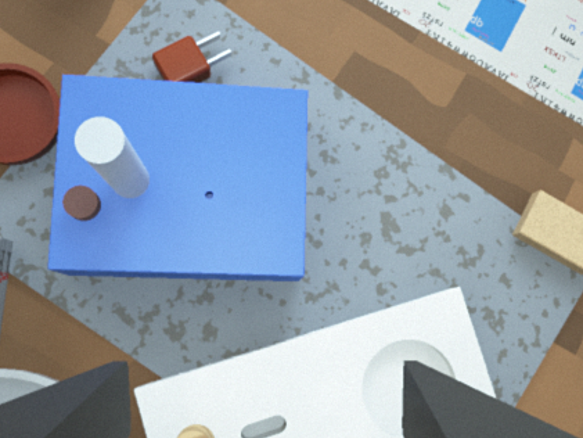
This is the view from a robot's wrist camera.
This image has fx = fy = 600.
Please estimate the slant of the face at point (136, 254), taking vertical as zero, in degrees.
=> 90°
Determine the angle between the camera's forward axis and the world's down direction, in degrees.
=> 11°
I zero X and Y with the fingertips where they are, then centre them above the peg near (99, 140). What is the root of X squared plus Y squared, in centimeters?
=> 11.2 cm
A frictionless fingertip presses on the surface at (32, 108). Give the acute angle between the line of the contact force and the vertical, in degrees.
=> 0°
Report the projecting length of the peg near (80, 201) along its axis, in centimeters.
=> 0.8 cm
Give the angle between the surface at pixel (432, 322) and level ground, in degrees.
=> 0°
